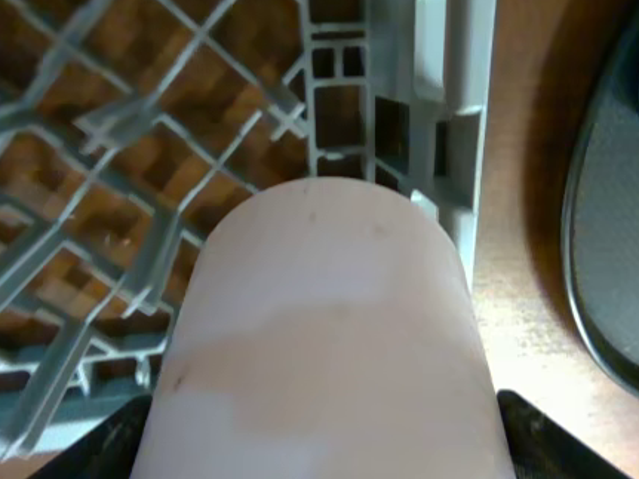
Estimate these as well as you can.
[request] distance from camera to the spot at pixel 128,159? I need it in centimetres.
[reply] The camera is 22.2 cm from the spot at pixel 128,159.
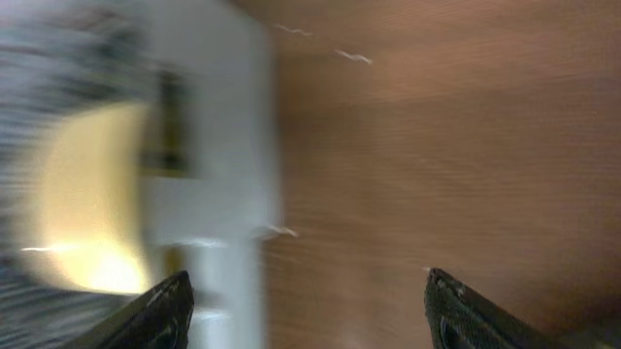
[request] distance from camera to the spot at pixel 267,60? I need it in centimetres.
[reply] The camera is 21.7 cm from the spot at pixel 267,60.
